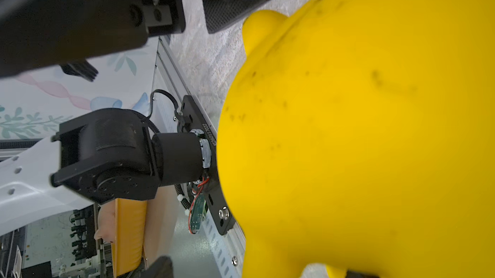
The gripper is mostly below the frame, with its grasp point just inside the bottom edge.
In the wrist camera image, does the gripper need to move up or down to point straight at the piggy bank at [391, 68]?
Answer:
up
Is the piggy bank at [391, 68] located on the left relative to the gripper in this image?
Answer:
Nope
